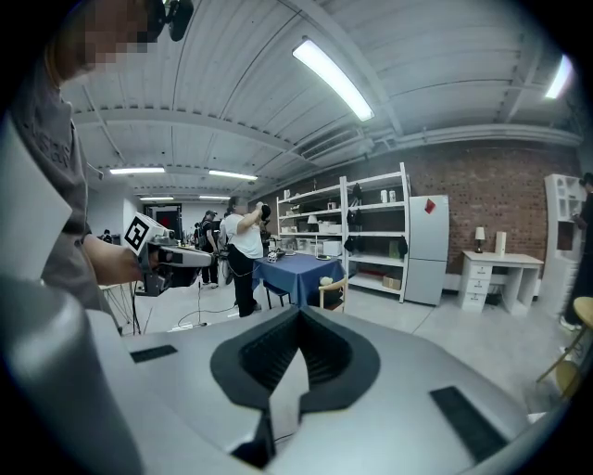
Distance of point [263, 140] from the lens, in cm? 213.7 centimetres
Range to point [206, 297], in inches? 86.0 inches
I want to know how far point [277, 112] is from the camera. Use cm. 165.2 centimetres
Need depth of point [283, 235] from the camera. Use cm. 403.1 centimetres
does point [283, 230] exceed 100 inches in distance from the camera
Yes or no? Yes
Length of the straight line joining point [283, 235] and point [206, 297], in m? 2.513 metres
